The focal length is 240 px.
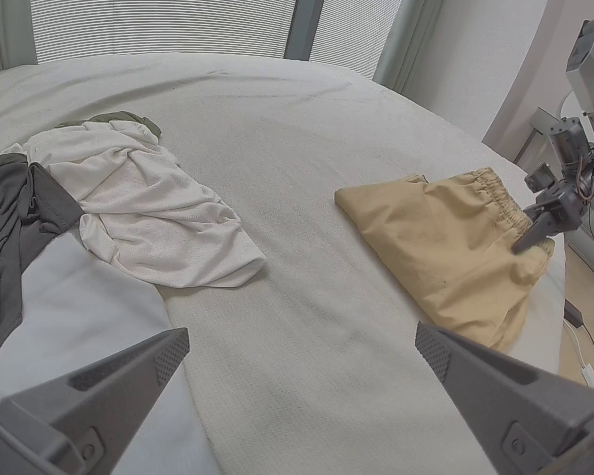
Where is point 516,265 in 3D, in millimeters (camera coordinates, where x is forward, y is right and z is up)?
(243, 274, -43)

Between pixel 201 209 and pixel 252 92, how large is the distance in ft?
1.508

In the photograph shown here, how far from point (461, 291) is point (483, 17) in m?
2.183

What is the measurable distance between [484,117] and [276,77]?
1.730 m

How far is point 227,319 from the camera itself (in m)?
0.186

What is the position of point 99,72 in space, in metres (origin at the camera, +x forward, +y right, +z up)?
(0.462, -0.556, 0.439)

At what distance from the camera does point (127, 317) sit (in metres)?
0.150

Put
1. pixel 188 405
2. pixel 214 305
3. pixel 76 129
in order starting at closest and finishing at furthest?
pixel 188 405 < pixel 214 305 < pixel 76 129

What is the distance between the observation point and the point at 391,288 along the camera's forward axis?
24.5 centimetres

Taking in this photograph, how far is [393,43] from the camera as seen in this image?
4.442 ft

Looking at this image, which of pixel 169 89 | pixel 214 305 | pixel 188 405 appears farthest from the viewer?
pixel 169 89

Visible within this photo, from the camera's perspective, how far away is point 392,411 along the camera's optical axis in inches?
6.29

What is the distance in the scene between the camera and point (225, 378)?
6.14 inches

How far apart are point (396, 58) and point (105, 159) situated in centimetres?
199.8

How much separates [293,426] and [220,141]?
36.6 cm

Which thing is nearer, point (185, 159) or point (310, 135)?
point (185, 159)

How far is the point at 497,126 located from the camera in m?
1.491

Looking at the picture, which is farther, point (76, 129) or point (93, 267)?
point (76, 129)

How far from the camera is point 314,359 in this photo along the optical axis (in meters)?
0.180

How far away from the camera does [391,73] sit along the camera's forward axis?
153.1cm

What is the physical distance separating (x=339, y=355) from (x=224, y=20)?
4.628ft

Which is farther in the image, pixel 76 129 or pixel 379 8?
pixel 379 8

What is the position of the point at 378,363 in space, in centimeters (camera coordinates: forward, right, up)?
(18.7, 6.7, -10.5)
